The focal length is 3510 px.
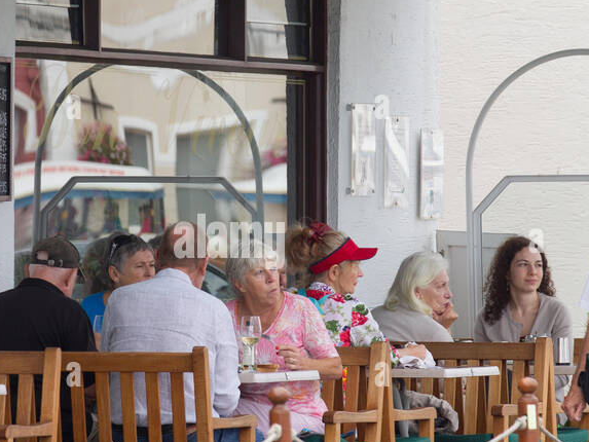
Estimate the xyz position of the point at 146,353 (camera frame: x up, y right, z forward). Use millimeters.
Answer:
(-510, -571, 13534)

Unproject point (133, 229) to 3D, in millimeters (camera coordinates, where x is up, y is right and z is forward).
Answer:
(-43, -789, 17164)

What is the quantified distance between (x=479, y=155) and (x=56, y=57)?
722 cm

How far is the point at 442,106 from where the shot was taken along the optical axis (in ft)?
75.7

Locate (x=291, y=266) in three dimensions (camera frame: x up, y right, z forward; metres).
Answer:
(-0.22, -0.01, 16.91)

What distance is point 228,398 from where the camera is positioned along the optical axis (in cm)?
1420

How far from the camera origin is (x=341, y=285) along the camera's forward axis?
16.5 metres

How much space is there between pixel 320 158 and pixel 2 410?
521 centimetres

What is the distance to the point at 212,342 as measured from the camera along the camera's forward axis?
14.3 meters

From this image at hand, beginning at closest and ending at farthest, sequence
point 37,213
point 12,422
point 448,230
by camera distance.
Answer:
point 12,422
point 37,213
point 448,230

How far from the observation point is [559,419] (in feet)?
55.5

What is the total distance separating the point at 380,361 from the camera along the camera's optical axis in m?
15.1

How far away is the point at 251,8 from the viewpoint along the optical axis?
58.8 feet

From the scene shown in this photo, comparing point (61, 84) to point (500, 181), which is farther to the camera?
point (500, 181)

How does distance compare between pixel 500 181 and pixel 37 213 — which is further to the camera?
pixel 500 181

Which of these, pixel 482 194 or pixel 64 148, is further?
pixel 482 194

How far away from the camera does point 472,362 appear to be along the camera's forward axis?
55.9 feet

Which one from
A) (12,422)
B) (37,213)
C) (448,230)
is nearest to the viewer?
(12,422)

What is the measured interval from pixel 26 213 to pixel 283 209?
2.45m

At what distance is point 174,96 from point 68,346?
3192 mm

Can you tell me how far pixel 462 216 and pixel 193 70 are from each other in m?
6.47

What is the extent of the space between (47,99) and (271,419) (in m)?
5.64

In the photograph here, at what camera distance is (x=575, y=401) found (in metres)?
14.8
